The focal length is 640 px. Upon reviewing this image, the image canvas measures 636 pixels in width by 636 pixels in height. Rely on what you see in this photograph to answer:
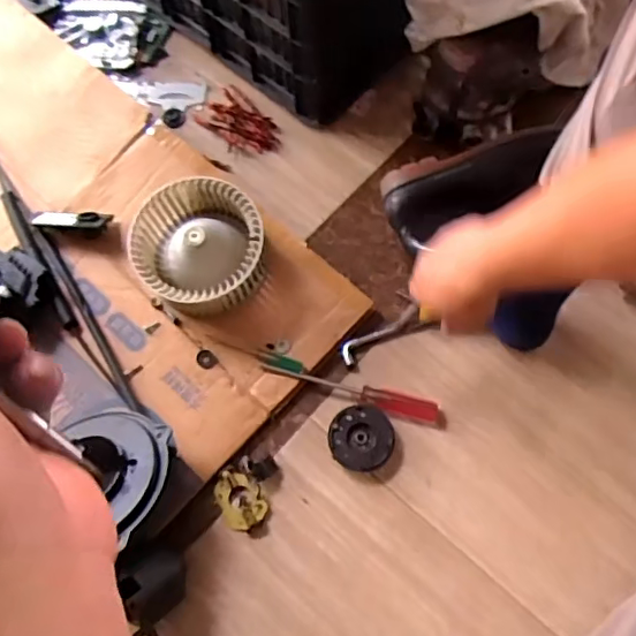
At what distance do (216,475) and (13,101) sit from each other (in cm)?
55.0

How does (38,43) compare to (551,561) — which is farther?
(38,43)

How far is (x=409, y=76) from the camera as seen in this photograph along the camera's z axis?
875 millimetres

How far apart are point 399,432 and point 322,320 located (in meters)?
0.151

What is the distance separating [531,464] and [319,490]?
230 mm

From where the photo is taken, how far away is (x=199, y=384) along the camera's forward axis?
71.2 cm

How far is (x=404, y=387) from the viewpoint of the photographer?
2.388 feet

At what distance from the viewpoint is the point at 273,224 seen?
777 mm

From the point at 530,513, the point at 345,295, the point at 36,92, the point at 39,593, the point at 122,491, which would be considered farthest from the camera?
the point at 36,92

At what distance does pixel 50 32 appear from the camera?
846mm

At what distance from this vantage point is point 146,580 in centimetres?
59.2

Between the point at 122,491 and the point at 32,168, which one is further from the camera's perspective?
the point at 32,168

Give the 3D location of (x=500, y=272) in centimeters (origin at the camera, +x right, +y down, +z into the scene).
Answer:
(13.2, -3.3, 46.4)

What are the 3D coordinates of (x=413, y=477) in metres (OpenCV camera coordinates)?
(0.101, 0.170, 0.686)

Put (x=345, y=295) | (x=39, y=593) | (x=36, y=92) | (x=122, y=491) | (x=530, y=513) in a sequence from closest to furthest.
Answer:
(x=39, y=593), (x=122, y=491), (x=530, y=513), (x=345, y=295), (x=36, y=92)

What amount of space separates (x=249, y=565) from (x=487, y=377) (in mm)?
329

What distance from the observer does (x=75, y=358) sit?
28.70 inches

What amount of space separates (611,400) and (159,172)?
1.925 ft

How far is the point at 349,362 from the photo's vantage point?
725mm

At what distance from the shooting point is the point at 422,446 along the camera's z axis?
2.292ft

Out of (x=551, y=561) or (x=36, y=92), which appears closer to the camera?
(x=551, y=561)

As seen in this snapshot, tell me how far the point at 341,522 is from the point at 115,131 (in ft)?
1.795

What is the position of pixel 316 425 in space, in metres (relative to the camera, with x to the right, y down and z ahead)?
(-0.002, 0.119, 0.710)
